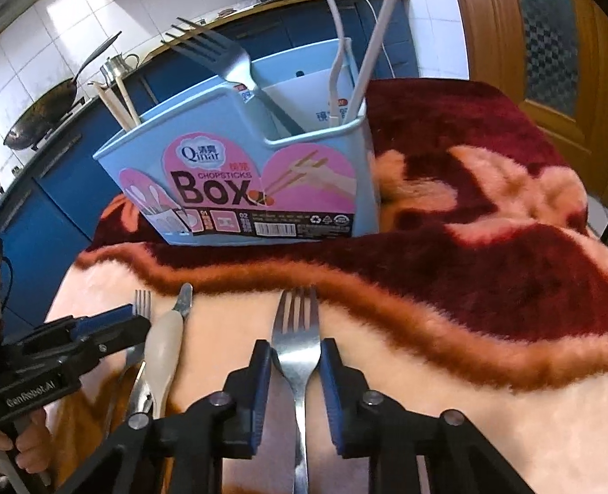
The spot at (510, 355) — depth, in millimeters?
89 mm
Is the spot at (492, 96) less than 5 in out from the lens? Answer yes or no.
no
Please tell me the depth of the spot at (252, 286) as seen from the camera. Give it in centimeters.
15.9 cm
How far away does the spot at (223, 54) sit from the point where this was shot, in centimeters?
13.6 cm
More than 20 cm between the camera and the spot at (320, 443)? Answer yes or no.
no
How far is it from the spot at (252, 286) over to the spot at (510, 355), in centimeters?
14.5 cm
